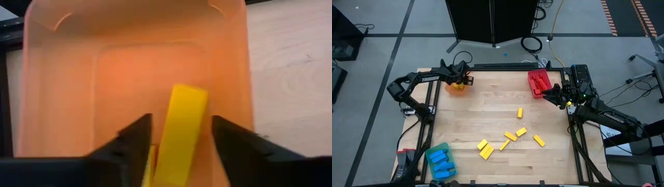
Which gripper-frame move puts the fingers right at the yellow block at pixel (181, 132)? 0.0 centimeters left, 0.9 centimeters down, 0.5 centimeters forward.
